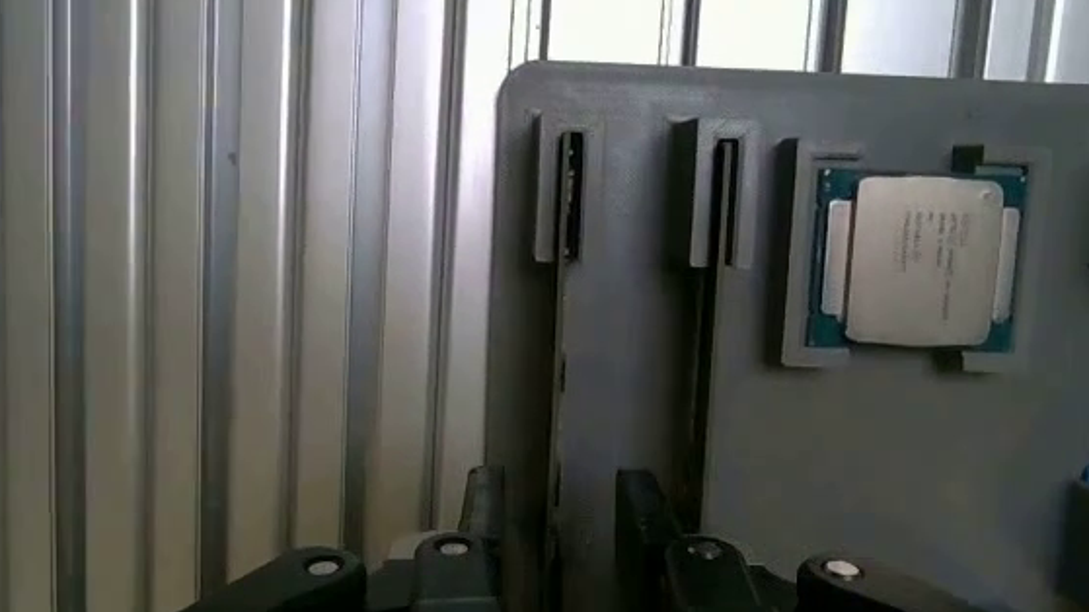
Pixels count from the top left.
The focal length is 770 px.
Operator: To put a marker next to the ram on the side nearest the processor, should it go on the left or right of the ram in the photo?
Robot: right
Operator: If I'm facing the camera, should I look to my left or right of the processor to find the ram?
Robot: right
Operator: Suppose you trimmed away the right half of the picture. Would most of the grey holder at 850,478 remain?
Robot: no
